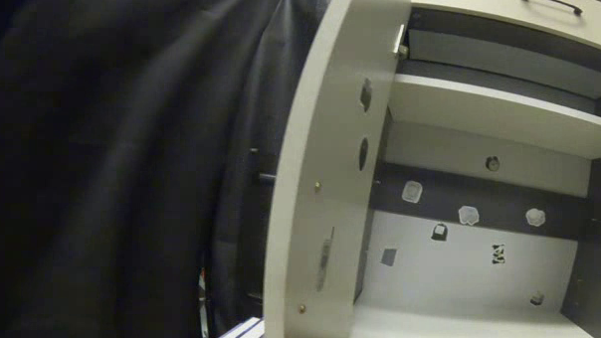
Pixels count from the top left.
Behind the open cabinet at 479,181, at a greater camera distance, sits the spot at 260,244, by 18.8 cm.
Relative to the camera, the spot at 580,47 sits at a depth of 34.8 cm.
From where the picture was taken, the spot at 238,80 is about 75.6 cm away.
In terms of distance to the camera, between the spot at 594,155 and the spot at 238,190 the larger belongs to the spot at 238,190.
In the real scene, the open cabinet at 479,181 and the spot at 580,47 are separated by 38.5 cm, point to point.
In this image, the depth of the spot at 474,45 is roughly 52.7 cm.
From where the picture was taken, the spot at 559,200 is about 51.3 cm away.
